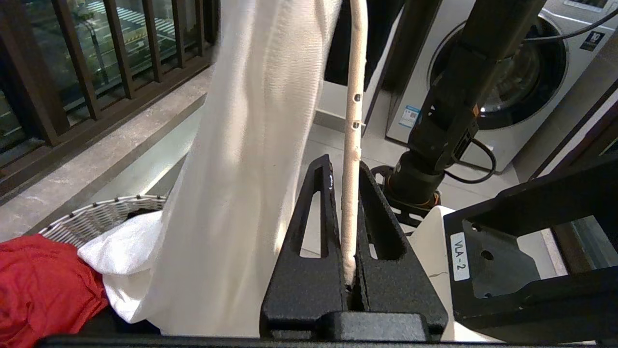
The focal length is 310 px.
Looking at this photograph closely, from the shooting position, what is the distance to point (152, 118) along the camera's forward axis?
3.126 feet

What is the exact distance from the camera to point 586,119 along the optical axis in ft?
4.321

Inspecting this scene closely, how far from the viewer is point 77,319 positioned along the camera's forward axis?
18.68 inches

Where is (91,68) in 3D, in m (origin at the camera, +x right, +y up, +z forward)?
(-0.538, 0.270, 0.773)

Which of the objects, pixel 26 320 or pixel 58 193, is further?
pixel 58 193

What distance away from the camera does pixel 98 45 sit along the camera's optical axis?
30.62 inches

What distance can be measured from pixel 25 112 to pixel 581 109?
190.7cm

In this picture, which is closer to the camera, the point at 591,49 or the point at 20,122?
the point at 20,122

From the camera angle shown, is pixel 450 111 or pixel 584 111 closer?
pixel 450 111

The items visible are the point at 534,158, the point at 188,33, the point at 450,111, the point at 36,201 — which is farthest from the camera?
the point at 534,158

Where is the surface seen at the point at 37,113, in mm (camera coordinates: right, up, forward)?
(-577, 135, 663)

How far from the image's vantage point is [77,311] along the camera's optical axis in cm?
47.7

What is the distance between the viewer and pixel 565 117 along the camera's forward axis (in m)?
1.426

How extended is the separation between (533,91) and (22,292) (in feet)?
6.173

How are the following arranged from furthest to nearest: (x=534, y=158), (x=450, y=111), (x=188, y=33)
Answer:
(x=534, y=158) → (x=188, y=33) → (x=450, y=111)

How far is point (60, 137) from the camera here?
2.375ft

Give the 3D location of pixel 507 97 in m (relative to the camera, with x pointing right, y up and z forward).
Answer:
(0.976, 0.393, 1.542)

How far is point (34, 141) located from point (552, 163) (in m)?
1.939

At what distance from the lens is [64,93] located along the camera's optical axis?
2.396 ft

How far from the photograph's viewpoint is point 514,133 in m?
1.595

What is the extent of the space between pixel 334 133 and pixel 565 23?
1.008 m

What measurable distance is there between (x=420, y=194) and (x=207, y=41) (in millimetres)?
1022

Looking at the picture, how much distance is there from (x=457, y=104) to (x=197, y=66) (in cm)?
100.8
